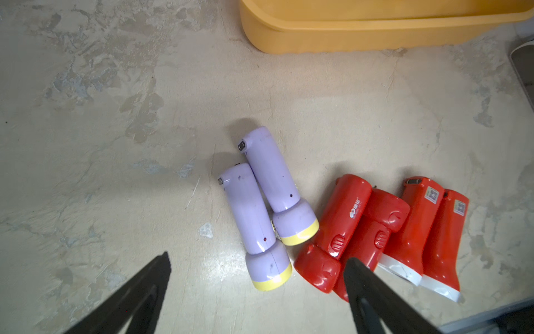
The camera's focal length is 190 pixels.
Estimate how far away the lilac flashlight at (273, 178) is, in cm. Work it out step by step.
Actual span ≈ 11.8 cm
Edge pixels: (249, 132), (305, 240)
Apparent span = √((305 - 249)² + (240 - 132)²) = 122 px
Distance from the camera = focal length · actual span / apparent span = 190 · 11.8 / 122 = 18.4 cm
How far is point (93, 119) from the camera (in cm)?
20.9
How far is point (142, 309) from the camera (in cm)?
7.5
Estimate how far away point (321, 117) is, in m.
0.24
